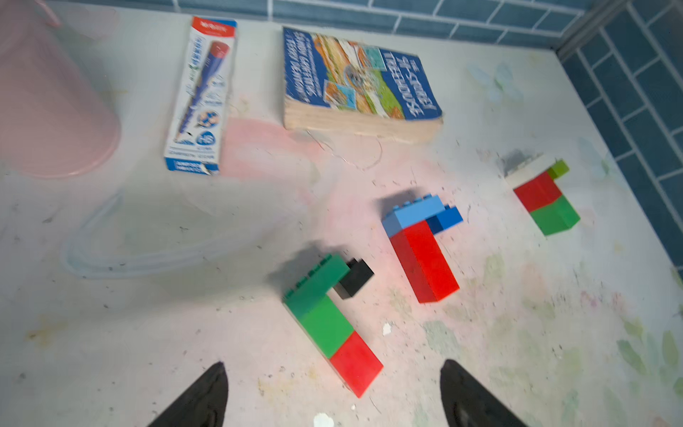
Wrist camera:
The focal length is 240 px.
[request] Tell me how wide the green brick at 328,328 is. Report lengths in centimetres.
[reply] ~3.2 cm
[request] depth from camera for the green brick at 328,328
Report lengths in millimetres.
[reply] ~207 mm
